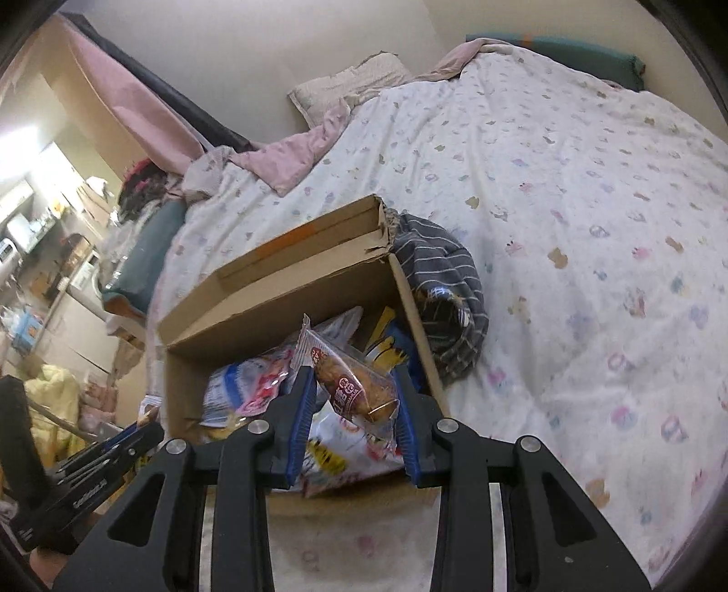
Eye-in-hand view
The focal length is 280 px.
Could you estimate how far the point at [562, 194] is from the camera?
a) 18.1cm b) 29.3cm

b

The white quilt at [569, 205]: less than 10cm from camera?
a) No b) Yes

a

Work out whether the point at [267, 473] or the puffy bread packet at [353, 387] is the more distant one.
a) the point at [267, 473] b) the puffy bread packet at [353, 387]

b

Which of these is closer to the viewer: the point at [134, 435] or the point at [503, 302]?
a) the point at [503, 302] b) the point at [134, 435]

b

the depth at the point at [458, 249]?
a) 30.0cm b) 17.2cm

a

Camera distance of the point at [483, 201]?
a) 34.1cm b) 17.8cm

a

Find the distance between the point at [172, 192] and the camera.
a) 45.0cm b) 73.0cm c) 27.7cm d) 17.1cm

b

